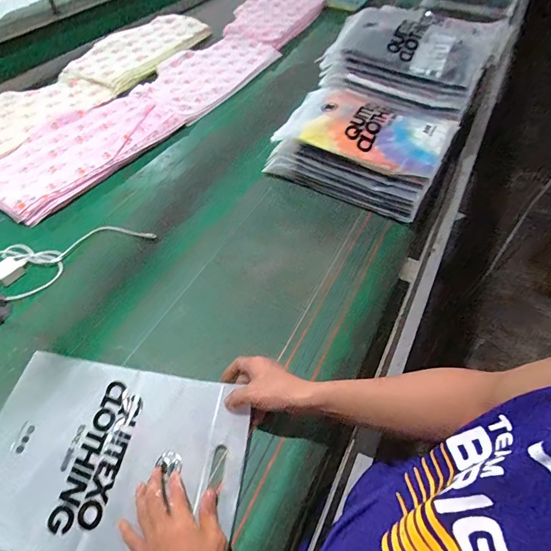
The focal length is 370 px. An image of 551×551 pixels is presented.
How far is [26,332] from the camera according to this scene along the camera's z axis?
0.62 metres

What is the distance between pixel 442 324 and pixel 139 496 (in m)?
0.66

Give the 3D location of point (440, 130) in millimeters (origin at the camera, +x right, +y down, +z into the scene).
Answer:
(328, -289, 755)

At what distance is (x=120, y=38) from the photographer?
52.94 inches

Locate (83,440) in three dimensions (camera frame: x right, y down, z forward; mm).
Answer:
(-274, 236, 519)

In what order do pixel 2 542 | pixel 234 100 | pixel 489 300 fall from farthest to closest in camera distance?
pixel 234 100 > pixel 489 300 > pixel 2 542

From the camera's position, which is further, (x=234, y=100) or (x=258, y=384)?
(x=234, y=100)

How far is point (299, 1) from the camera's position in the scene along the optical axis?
1499mm

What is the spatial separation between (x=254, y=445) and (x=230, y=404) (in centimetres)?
7.0

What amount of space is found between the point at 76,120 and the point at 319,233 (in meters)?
0.73

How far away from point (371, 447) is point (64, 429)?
0.44 metres

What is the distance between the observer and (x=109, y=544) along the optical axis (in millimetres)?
444

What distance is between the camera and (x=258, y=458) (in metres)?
0.52

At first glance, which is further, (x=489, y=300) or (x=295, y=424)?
(x=489, y=300)

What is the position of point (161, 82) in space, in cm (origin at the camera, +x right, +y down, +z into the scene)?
(-35.9, -60.3, 114.2)

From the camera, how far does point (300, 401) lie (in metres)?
0.48

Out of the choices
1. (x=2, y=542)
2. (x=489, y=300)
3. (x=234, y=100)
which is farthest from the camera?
(x=234, y=100)

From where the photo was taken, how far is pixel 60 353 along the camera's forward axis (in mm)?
610

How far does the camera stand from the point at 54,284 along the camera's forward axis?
680 millimetres

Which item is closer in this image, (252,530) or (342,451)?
(252,530)

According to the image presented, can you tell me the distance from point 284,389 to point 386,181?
47.7cm

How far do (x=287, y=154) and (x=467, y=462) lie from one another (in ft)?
2.23

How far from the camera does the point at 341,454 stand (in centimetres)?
52.0
